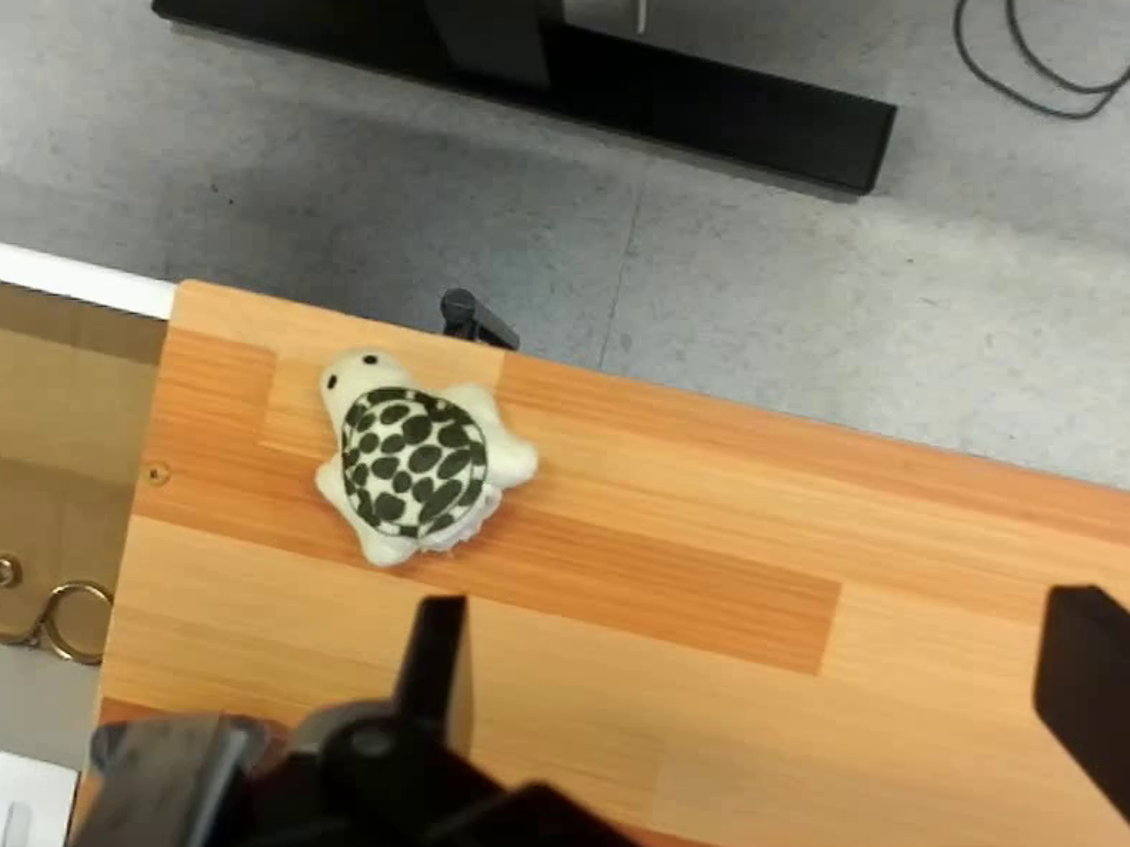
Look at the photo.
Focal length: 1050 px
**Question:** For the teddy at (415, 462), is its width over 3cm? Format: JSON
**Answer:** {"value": true}

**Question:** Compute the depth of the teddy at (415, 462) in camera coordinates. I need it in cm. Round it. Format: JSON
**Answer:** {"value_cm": 32}

